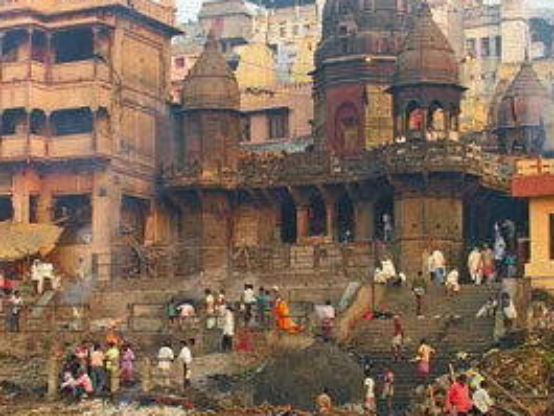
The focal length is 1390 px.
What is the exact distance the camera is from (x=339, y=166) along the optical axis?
45.7 metres

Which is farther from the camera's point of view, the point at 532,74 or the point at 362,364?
the point at 532,74

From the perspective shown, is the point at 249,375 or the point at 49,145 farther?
the point at 49,145

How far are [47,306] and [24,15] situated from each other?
608 inches

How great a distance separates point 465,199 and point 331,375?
16.8 m

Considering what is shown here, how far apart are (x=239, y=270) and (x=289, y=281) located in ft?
9.14

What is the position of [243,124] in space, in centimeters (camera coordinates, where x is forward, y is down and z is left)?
(6105, -368, 148)

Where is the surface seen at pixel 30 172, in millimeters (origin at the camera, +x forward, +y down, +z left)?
(49655, -1277, 8863)

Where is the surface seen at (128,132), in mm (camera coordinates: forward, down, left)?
(50191, -2729, 5384)

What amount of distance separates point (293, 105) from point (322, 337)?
27816 mm

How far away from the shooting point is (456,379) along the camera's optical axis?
24954 mm

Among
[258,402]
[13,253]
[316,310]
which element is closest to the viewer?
[258,402]

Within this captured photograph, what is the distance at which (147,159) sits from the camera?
2016 inches

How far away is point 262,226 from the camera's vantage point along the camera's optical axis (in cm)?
4825

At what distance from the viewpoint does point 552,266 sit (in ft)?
120

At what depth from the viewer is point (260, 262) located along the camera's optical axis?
41.8 meters

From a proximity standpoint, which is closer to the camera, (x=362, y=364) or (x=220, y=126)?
(x=362, y=364)

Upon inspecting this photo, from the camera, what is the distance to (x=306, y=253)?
4246 centimetres

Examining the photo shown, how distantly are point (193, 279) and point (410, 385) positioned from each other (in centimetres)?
1240

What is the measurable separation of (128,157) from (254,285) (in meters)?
12.2

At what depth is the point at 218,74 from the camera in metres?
49.3

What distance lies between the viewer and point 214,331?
33.8 meters

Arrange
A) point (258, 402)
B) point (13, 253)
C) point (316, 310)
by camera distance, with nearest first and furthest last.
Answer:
point (258, 402) < point (316, 310) < point (13, 253)
